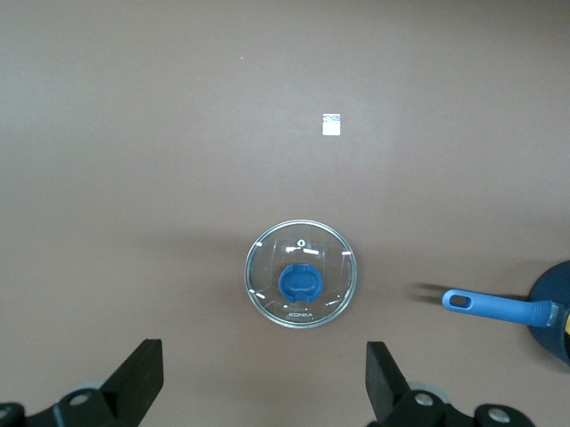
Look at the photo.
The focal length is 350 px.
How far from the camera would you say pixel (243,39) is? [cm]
48.6 cm.
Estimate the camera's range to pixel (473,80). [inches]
19.2 in.
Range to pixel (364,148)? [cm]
50.3 cm.
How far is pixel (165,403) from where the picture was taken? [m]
0.561 m.
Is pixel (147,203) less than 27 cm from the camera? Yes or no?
No.
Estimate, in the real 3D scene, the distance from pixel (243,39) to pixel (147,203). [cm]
27.7 cm.
